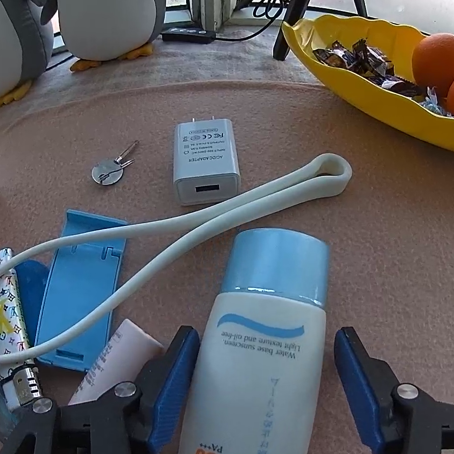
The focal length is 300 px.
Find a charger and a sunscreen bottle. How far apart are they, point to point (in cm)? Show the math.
Charger: at (206, 172), depth ≈ 14.2 cm
Sunscreen bottle: at (246, 431), depth ≈ 8.4 cm
Difference in the image plane ≈ 10.0 cm
Depth difference = 14.2 - 8.4 = 5.8 cm
Straight-line distance = √(difference in the image plane² + depth difference²) = √(10.0² + 5.8²) = 11.6 cm
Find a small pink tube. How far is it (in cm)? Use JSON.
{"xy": [126, 353], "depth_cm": 10.1}
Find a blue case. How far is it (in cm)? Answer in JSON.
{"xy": [83, 272], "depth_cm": 12.4}
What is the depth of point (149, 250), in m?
0.143
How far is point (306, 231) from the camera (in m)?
0.155
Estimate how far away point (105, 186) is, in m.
0.161
